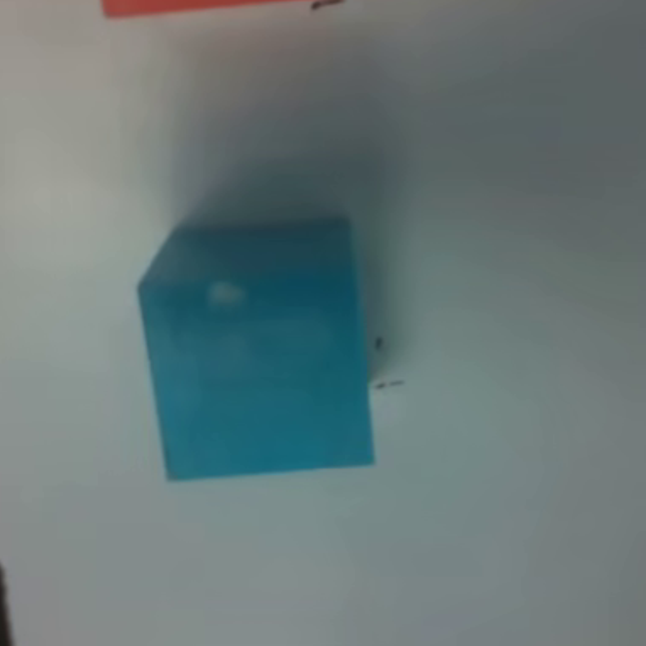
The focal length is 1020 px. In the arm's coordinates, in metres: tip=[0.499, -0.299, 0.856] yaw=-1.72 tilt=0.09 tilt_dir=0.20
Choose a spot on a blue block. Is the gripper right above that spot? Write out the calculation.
Blue block: at (254, 332)
Going straight down, the gripper lands at: (345, 384)
Offset right in the picture ≈ -0.017 m
Offset up in the picture ≈ 0.011 m
Picture right, in the arm's axes = (cos(yaw), sin(yaw)) = (cos(-1.72), sin(-1.72)) = (-0.149, -0.989)
Picture up, in the arm's axes = (-sin(yaw), cos(yaw)) = (0.989, -0.149)
Move = offset right × picture right + offset up × picture up = -0.017 × (-0.149, -0.989) + 0.011 × (0.989, -0.149) = (0.013, 0.015) m
Goal = tip + move = (0.499, -0.299) + (0.013, 0.015) = (0.512, -0.284) m
Distance to move = √(0.013² + 0.015²) = 0.01985 m
Lined up (within 0.02 m)? 0.01985 < 0.02, so yes
